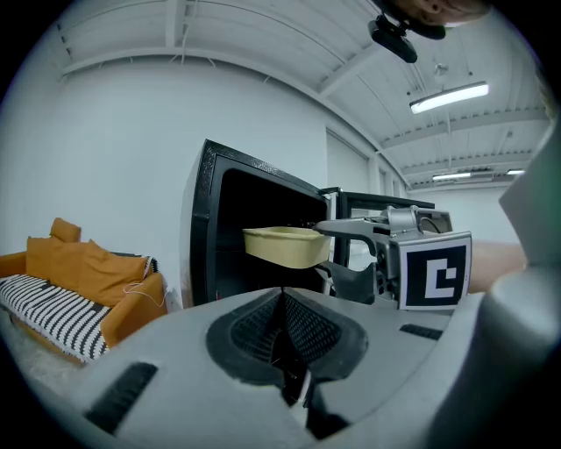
the spot at 351,114 depth value: 1738 mm.
depth at the spot at 356,147: 2244 mm.
the spot at 289,111 depth beyond the spot at 352,195: 928 mm.
the spot at 343,242 z-depth: 341 mm.
the spot at 276,115 distance to camera: 1178 mm.
d(the spot at 356,147, the spot at 351,114): 690 mm.
measured depth of the spot at 248,146: 1041 mm.
